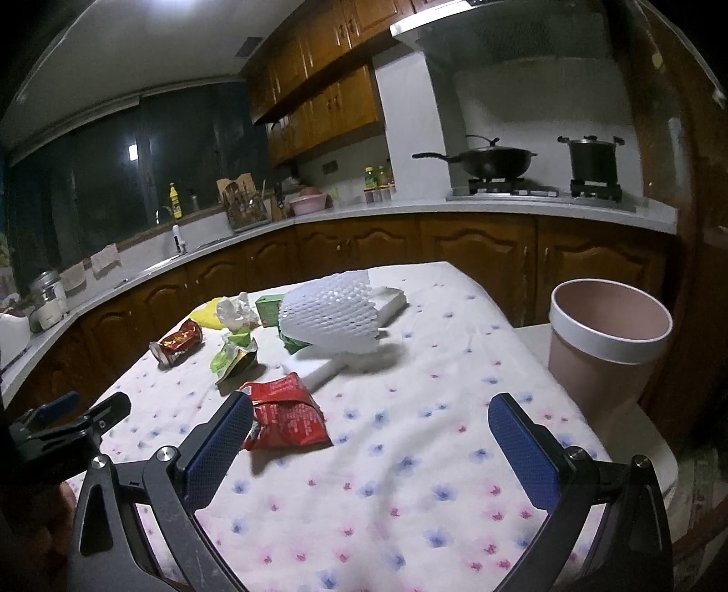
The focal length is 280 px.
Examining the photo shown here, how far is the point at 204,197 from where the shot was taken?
5.652 feet

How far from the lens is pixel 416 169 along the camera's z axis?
1257 millimetres

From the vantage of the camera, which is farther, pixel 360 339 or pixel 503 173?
pixel 503 173

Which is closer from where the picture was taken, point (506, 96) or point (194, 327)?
point (194, 327)

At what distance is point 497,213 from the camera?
0.803 metres

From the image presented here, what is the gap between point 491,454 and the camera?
0.585 ft

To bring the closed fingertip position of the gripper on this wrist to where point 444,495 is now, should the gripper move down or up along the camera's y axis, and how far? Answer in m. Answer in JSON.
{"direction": "down", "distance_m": 0.088}

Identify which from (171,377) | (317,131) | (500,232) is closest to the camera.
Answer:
(171,377)

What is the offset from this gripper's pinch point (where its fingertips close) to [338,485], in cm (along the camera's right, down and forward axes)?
(-2.4, 9.2, 5.0)

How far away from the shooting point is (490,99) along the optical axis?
3.320 feet

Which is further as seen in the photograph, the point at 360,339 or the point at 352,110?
the point at 352,110

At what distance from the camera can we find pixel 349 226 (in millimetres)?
1326

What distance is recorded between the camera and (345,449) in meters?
0.213

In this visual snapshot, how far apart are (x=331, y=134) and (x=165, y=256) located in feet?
4.505

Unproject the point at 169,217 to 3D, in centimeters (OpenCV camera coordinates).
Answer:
(-143.5, -68.2, 155.0)

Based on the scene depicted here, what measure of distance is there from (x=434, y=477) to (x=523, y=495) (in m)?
0.067

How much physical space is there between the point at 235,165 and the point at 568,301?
236.8 cm

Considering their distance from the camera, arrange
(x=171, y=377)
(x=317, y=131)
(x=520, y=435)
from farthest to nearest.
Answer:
(x=317, y=131) → (x=171, y=377) → (x=520, y=435)

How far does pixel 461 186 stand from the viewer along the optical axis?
3.947ft

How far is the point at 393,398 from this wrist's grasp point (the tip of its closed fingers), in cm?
14.1

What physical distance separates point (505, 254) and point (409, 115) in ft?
2.861

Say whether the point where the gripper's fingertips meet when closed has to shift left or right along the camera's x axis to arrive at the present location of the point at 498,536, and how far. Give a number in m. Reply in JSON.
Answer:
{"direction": "right", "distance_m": 0.079}

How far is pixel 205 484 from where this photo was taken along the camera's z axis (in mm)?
63

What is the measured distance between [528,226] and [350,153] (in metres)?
1.525

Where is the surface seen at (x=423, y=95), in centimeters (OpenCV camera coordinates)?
(25.6, -103.7, 102.3)

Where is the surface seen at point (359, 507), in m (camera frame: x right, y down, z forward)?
(-0.007, 0.134, 0.159)

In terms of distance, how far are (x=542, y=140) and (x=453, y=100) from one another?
492 millimetres
